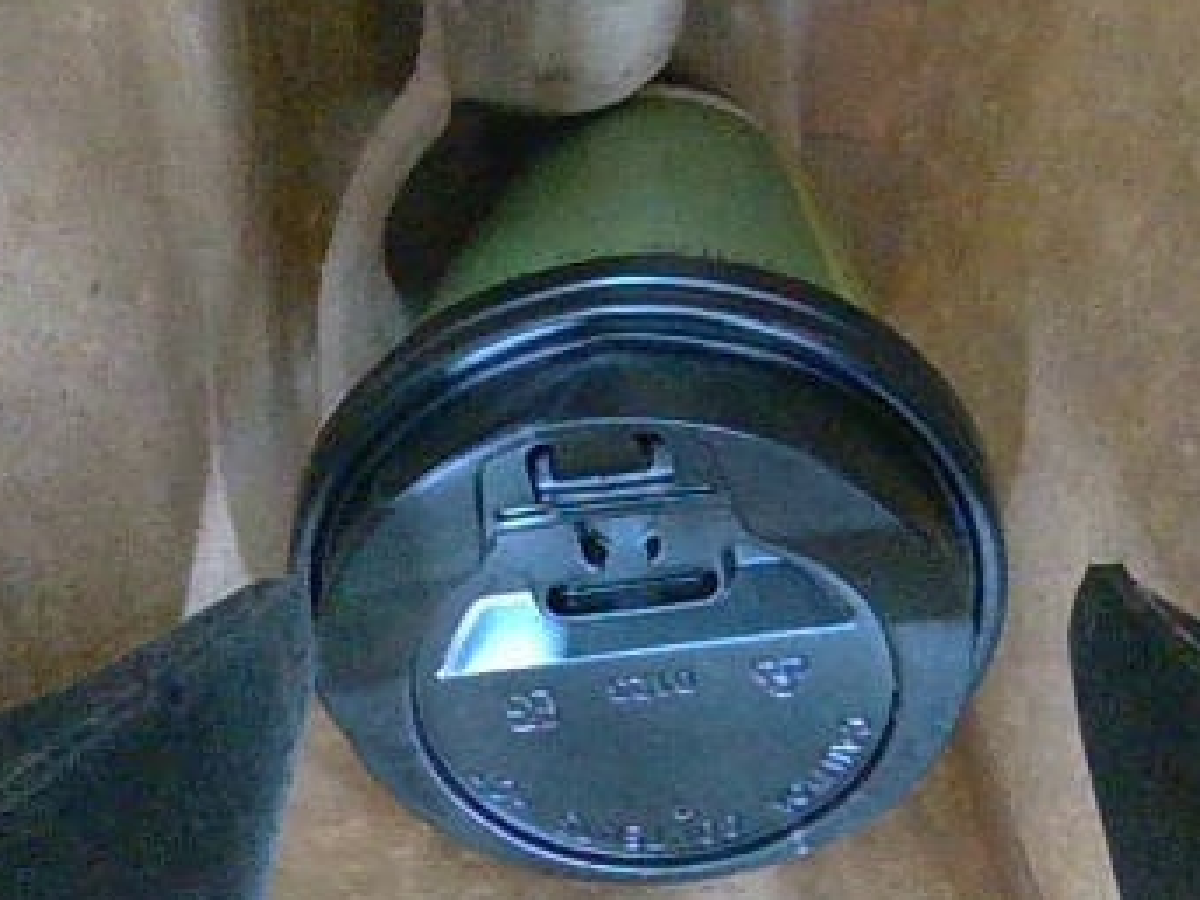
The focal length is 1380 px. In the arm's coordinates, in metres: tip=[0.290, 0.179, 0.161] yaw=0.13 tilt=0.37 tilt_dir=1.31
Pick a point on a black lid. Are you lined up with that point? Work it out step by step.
Black lid: pixel (652, 593)
Going straight down, the gripper lands at: (691, 608)
Offset right in the picture ≈ -0.004 m
Offset up in the picture ≈ 0.002 m
Picture right, in the arm's axes = (cos(yaw), sin(yaw)) = (cos(0.13), sin(0.13)) = (0.992, 0.130)
Picture up, in the arm's axes = (-sin(yaw), cos(yaw)) = (-0.130, 0.992)
Move = offset right × picture right + offset up × picture up = -0.004 × (0.992, 0.130) + 0.002 × (-0.130, 0.992) = (-0.004, 0.001) m
Goal = tip + move = (0.290, 0.179) + (-0.004, 0.001) = (0.286, 0.180) m
Length of the move = √((-0.004)² + 0.001²) = 0.004 m
Lined up (within 0.02 m)? 0.004 < 0.02, so yes
